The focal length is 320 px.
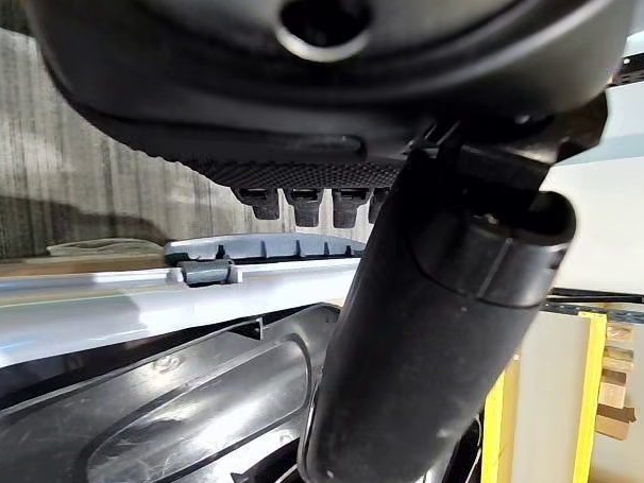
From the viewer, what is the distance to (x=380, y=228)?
6.6 cm

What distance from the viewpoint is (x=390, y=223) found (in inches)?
2.50

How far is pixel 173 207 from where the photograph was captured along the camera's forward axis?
0.65 m

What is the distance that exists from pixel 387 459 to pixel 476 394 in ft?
0.10

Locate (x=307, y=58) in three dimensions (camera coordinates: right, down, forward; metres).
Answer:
(-0.002, -0.026, 0.047)

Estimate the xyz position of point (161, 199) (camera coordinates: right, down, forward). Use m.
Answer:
(-0.303, -0.079, 0.623)

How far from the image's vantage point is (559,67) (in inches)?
1.70

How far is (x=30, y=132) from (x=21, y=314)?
0.48m

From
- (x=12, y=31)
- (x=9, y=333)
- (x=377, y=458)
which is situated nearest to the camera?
(x=377, y=458)

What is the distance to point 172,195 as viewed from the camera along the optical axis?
63.3 cm

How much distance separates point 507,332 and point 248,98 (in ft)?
0.21

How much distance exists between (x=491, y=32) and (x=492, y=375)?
0.206ft

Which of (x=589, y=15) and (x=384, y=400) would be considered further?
(x=384, y=400)

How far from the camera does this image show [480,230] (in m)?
0.05

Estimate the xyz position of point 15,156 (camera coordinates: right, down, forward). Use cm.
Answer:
(-41.9, -11.6, 45.6)

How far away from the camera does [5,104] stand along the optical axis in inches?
16.97

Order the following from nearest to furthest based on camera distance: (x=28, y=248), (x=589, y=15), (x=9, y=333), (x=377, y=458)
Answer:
(x=589, y=15)
(x=377, y=458)
(x=9, y=333)
(x=28, y=248)

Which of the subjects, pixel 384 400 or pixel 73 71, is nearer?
pixel 73 71

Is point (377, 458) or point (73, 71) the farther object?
point (377, 458)

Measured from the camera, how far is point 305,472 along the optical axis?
0.10 meters

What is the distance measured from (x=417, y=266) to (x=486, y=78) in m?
0.03

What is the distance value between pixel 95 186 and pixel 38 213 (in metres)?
0.09

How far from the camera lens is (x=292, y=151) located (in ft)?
0.21
